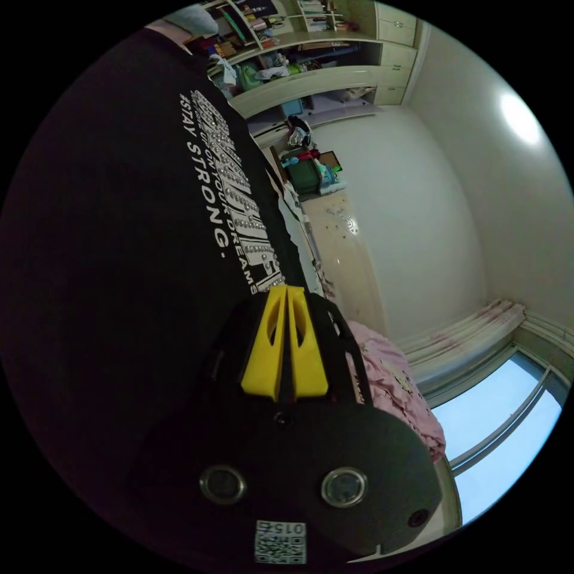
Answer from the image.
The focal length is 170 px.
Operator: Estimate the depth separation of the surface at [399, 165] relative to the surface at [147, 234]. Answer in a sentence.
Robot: I'd say 6.9 ft.
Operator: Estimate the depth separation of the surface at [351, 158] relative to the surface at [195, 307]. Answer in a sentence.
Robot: I'd say 7.4 ft.
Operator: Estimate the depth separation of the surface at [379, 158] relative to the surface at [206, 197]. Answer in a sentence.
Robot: I'd say 6.8 ft.
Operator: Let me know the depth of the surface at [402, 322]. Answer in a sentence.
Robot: The camera is 9.6 ft from the surface at [402, 322].
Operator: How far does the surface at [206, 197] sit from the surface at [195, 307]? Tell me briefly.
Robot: Estimated: 0.7 ft.
